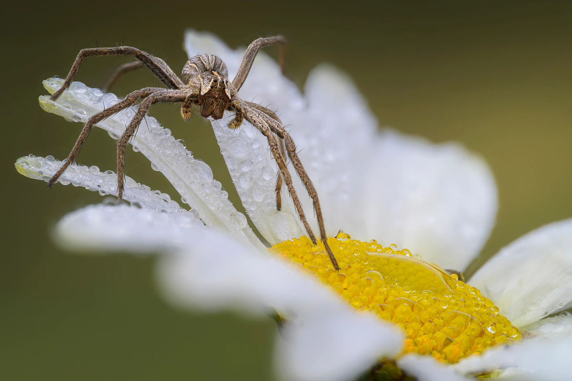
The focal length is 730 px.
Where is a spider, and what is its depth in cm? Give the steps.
Position in the image: (210, 104)
Edges: (75, 58), (316, 191)
Size in the image = √((316 - 75)² + (191 - 58)²) = 275 px
Real size ≈ 2.0 cm
Depth = focal length × real size / size in the image = 730 × 2.0 / 275 = 5.3 cm
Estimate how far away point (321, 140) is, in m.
0.054
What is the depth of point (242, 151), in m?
0.047
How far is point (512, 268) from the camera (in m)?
0.048
